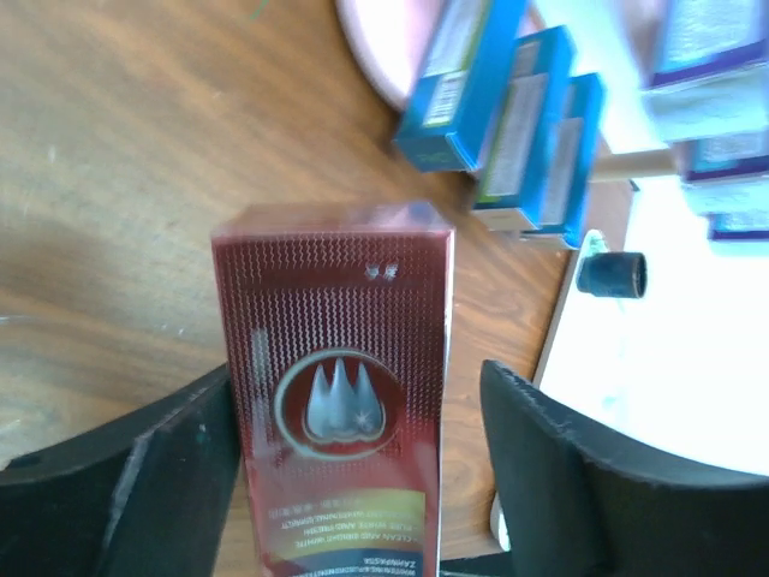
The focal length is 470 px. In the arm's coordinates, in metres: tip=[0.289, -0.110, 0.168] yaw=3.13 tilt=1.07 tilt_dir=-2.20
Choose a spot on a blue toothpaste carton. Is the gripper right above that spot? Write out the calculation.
Blue toothpaste carton: pixel (460, 87)
Going straight down, the gripper lands at: (165, 327)
Error right in the image ≈ 0.166 m
Error up in the image ≈ 0.157 m
Image right, in the arm's axes = (cos(yaw), sin(yaw)) = (cos(3.13), sin(3.13)) = (-1.000, 0.012)
Image up, in the arm's axes = (-sin(yaw), cos(yaw)) = (-0.012, -1.000)
Move = error right × image right + error up × image up = 0.166 × (-1.000, 0.012) + 0.157 × (-0.012, -1.000) = (-0.168, -0.155) m
Goal = tip + move = (0.289, -0.110) + (-0.168, -0.155) = (0.121, -0.265) m
Length of the move = √((-0.168)² + (-0.155)²) = 0.229 m
Lined up (within 0.02 m)? 0.229 ≥ 0.02, so no
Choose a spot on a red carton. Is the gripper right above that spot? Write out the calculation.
Red carton: pixel (334, 293)
Going straight down, the gripper lands at: (165, 327)
Error right in the image ≈ -0.037 m (as if seen from straight overhead; perspective puts the point's pixel right of the landing spot)
Error up in the image ≈ 0.027 m
Image right, in the arm's axes = (cos(yaw), sin(yaw)) = (cos(3.13), sin(3.13)) = (-1.000, 0.012)
Image up, in the arm's axes = (-sin(yaw), cos(yaw)) = (-0.012, -1.000)
Move = error right × image right + error up × image up = -0.037 × (-1.000, 0.012) + 0.027 × (-0.012, -1.000) = (0.037, -0.027) m
Goal = tip + move = (0.289, -0.110) + (0.037, -0.027) = (0.326, -0.137) m
Length of the move = √(0.037² + (-0.027)²) = 0.046 m
Lined up (within 0.02 m)? 0.046 ≥ 0.02, so no
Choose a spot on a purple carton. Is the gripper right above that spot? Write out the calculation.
Purple carton: pixel (705, 90)
Going straight down, the gripper lands at: (165, 327)
Error right in the image ≈ 0.137 m
Error up in the image ≈ 0.110 m
Image right, in the arm's axes = (cos(yaw), sin(yaw)) = (cos(3.13), sin(3.13)) = (-1.000, 0.012)
Image up, in the arm's axes = (-sin(yaw), cos(yaw)) = (-0.012, -1.000)
Move = error right × image right + error up × image up = 0.137 × (-1.000, 0.012) + 0.110 × (-0.012, -1.000) = (-0.138, -0.108) m
Goal = tip + move = (0.289, -0.110) + (-0.138, -0.108) = (0.151, -0.218) m
Length of the move = √((-0.138)² + (-0.108)²) = 0.175 m
Lined up (within 0.02 m)? 0.175 ≥ 0.02, so no
